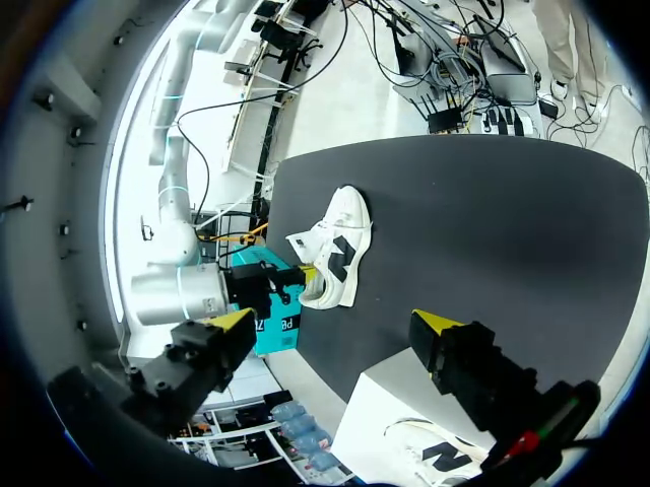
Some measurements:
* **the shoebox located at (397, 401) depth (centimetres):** 21.0
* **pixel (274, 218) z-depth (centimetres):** 89.7
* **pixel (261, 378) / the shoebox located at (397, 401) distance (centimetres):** 336.8
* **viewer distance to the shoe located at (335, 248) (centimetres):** 44.6
